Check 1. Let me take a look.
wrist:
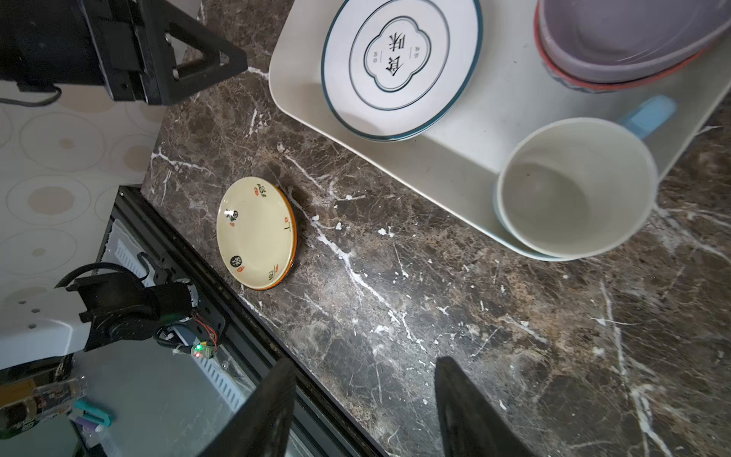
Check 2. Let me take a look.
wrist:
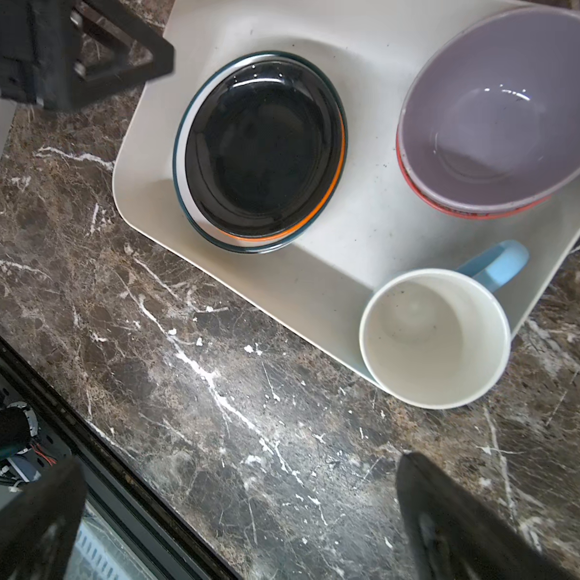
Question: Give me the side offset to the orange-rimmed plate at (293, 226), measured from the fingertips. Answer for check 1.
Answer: Left 9.2 centimeters.

